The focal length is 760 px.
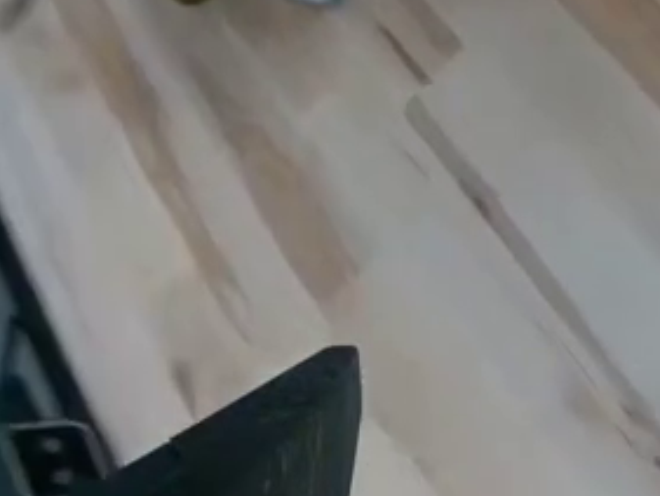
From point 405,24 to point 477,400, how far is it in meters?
0.183

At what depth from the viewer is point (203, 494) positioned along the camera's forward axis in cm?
6.7

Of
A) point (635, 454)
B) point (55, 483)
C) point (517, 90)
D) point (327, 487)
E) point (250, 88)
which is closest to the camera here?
point (327, 487)

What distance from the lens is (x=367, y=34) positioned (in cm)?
38.2

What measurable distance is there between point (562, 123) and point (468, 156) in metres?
0.045

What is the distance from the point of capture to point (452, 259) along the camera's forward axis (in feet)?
1.097

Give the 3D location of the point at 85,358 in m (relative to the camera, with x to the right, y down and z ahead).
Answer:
(-0.128, 0.060, 0.447)

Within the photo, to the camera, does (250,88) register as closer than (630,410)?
No

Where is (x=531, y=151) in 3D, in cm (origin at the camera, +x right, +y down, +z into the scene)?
(8.8, -4.2, 32.2)

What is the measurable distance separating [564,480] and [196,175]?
24.9 cm

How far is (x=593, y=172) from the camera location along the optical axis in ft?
1.000

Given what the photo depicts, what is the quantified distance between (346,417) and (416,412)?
0.240m

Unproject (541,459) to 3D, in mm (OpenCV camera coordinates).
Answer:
(85, 86, 296)

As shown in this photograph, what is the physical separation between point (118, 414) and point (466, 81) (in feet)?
0.816

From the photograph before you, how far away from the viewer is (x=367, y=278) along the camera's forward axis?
0.357m

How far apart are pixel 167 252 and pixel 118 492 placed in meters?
0.365

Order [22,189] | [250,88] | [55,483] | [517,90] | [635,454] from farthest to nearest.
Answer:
[22,189]
[250,88]
[55,483]
[517,90]
[635,454]

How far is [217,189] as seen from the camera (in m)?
0.418

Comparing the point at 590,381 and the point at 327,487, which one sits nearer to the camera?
the point at 327,487

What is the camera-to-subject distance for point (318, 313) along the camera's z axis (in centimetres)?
36.9

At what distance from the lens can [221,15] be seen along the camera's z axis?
1.441ft

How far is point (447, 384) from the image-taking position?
0.325m

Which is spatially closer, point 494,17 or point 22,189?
point 494,17
